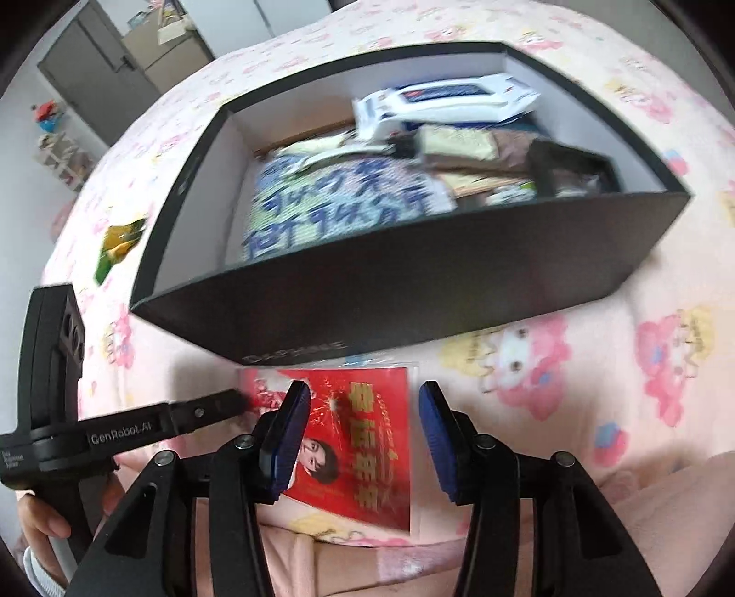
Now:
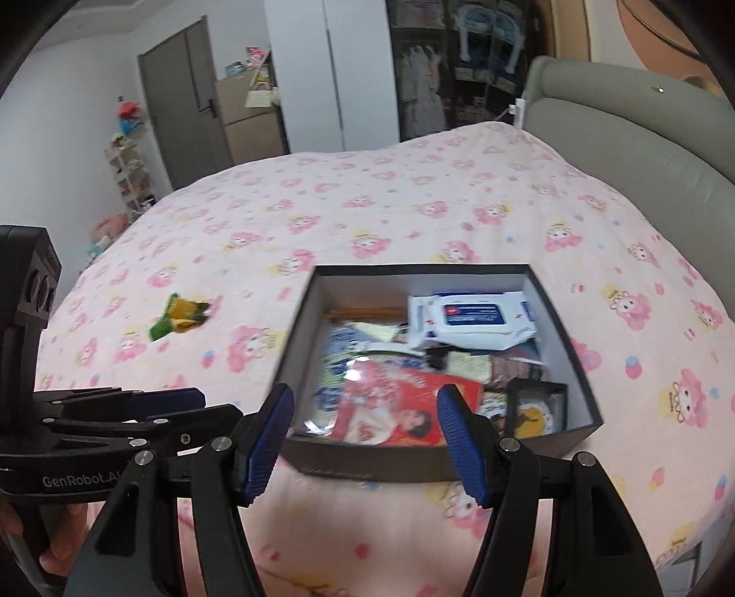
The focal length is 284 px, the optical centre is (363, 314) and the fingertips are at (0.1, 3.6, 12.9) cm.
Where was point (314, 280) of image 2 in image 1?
[223, 117]
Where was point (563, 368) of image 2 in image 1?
[599, 138]
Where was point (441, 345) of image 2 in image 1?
[407, 128]
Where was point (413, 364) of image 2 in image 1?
[373, 165]
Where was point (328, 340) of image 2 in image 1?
[258, 179]
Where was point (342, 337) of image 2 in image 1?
[275, 168]
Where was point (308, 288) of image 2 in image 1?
[214, 125]
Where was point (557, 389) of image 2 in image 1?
[599, 164]
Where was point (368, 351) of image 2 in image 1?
[307, 167]
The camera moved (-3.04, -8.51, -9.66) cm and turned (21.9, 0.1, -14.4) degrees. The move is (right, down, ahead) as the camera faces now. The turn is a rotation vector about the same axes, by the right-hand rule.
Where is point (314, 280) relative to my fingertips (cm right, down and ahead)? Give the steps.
Match in image 1: (223, 117)
Lens distortion: too large to triangulate
Estimated depth ≈ 36.0 cm
Right of the camera = (x − centre x) × depth ÷ focal length = (314 − 363) × 36.0 ÷ 284 = -6.2 cm
Down from the camera = (y − centre y) × depth ÷ focal length = (280 − 314) × 36.0 ÷ 284 = -4.3 cm
Offset = (right, down, depth) − fingertips = (-6.2, -4.3, 36.0) − (0.1, 3.6, 12.9) = (-6.3, -7.9, 23.1) cm
Between the fingers? no
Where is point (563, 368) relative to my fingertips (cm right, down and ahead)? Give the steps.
Match in image 1: (599, 138)
Lens distortion: too large to triangulate
Estimated depth ≈ 24.2 cm
Right of the camera ≈ 21.2 cm
Down from the camera ≈ 5.8 cm
Offset = (right, down, depth) − fingertips = (21.2, 5.8, 24.2) − (0.1, 3.6, 12.9) = (21.1, 2.2, 11.3) cm
Between the fingers? no
